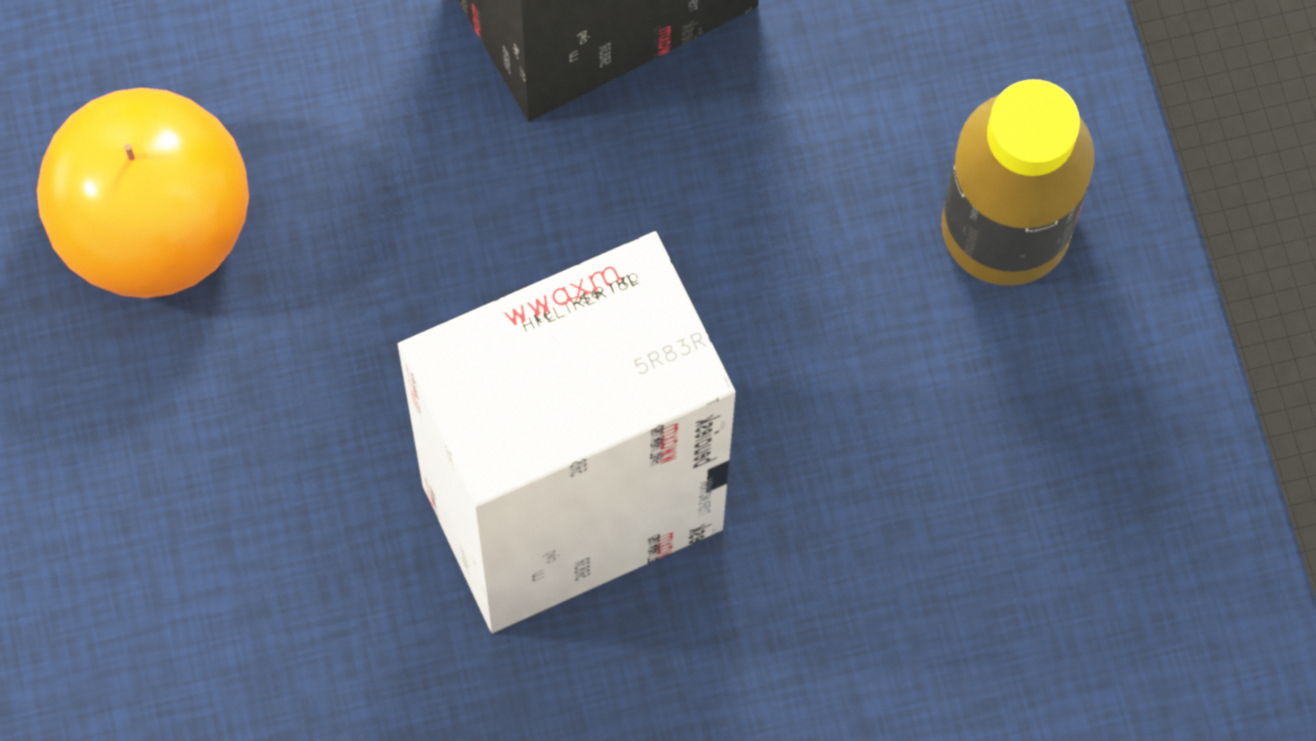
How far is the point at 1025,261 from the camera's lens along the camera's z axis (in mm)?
1344

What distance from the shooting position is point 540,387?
46.68 inches

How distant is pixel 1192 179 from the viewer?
221.2 centimetres

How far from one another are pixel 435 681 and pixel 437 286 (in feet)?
0.483

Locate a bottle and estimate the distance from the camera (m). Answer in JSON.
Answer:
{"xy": [1017, 184], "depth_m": 1.292}

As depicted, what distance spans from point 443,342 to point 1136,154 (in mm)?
320

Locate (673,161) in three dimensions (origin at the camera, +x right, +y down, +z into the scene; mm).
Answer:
(6, -77, 1381)

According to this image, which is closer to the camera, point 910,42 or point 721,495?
point 721,495

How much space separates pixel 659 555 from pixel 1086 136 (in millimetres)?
210

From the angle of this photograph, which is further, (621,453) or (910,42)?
(910,42)

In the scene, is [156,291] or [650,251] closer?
[650,251]

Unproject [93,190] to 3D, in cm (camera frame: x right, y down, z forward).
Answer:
(-19.6, -6.3, 130.6)

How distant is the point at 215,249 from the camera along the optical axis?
1.325m

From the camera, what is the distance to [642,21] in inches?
53.31

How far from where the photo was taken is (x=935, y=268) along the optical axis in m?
1.369

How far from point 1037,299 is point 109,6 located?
36.1 centimetres

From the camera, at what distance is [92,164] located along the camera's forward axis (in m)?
1.307

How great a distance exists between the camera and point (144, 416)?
1.348 m
